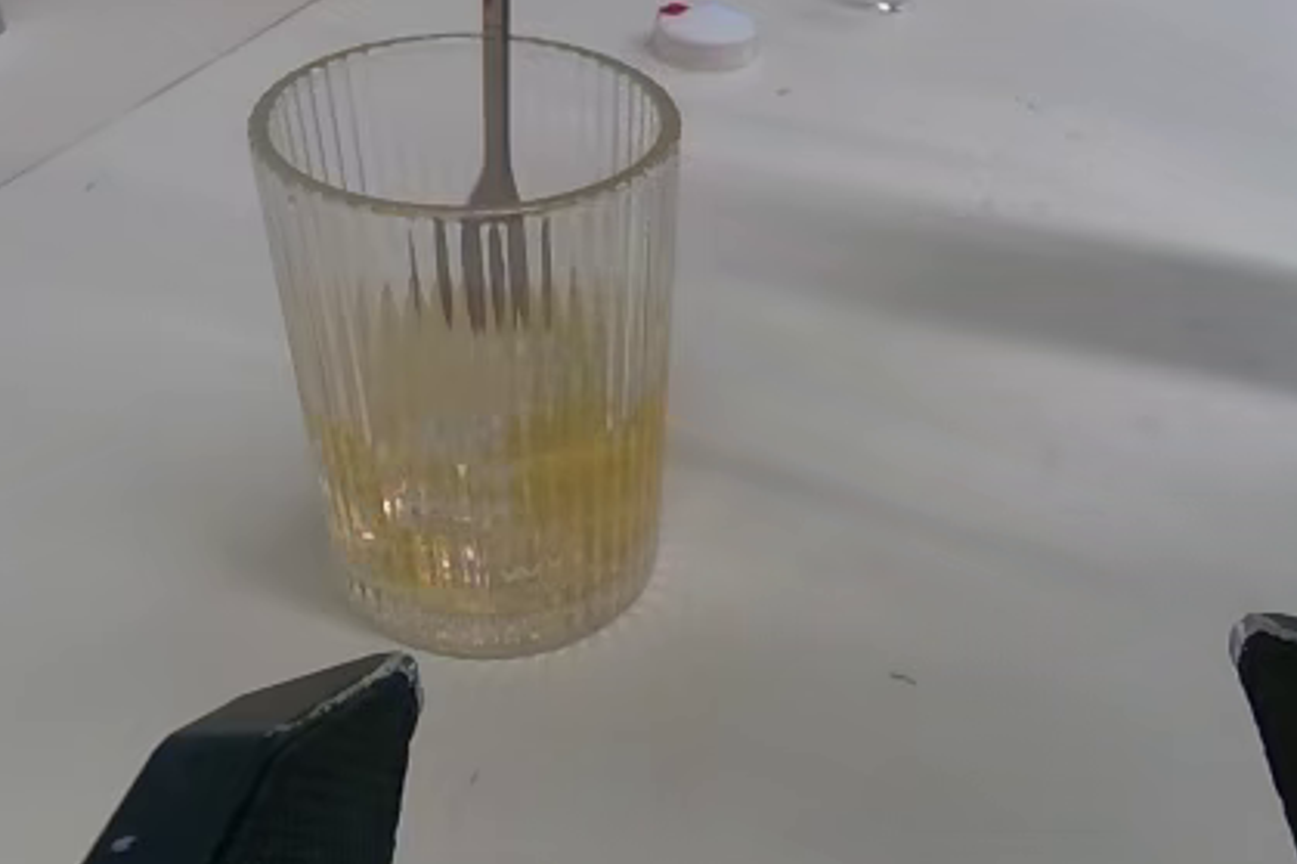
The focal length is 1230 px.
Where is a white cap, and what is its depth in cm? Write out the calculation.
Pixel: (701, 35)
Endpoints: (651, 37), (756, 37)
Size in pixels = 756 - 651 = 105 px
Actual size: about 3.8 cm
Distance = focal length * actual size / size in pixels = 1230 * 3.8 / 105 = 44.5 cm
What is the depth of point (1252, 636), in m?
0.097
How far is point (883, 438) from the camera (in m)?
0.295
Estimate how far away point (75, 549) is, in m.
0.253
